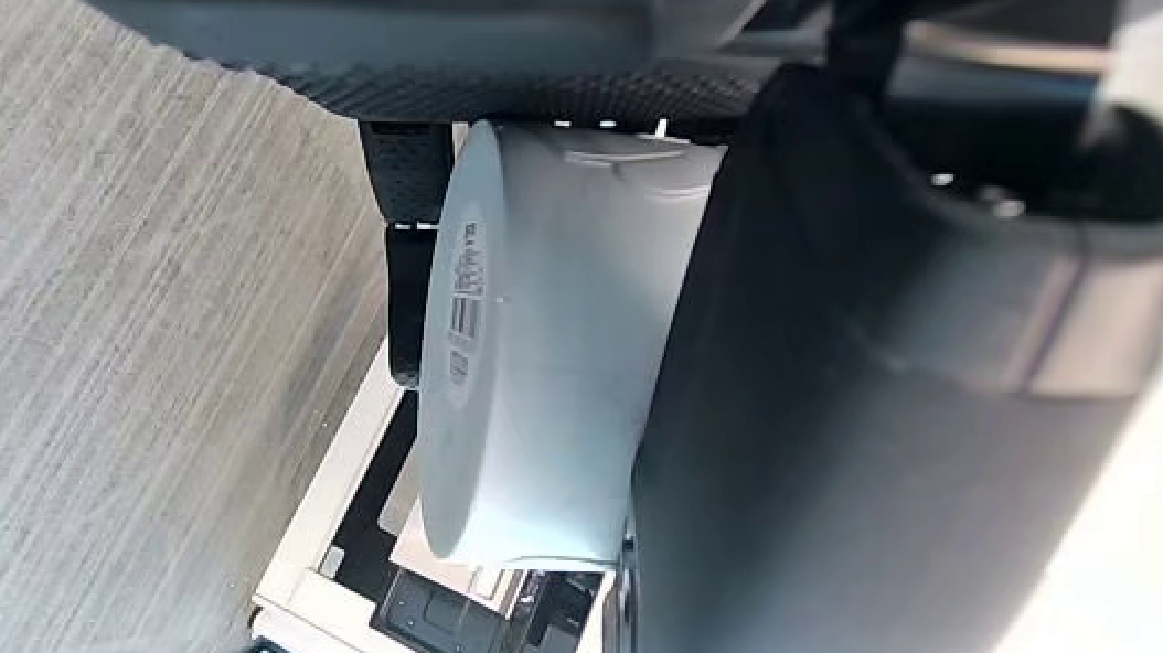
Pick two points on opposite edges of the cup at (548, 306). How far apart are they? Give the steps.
Actual size ≈ 6.3 cm
Opposite edges: (480, 565), (595, 133)
Apparent size = √((595 - 480)² + (565 - 133)²) = 447 px
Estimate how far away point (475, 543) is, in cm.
8.6
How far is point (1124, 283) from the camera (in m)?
0.041
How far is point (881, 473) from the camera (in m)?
0.047
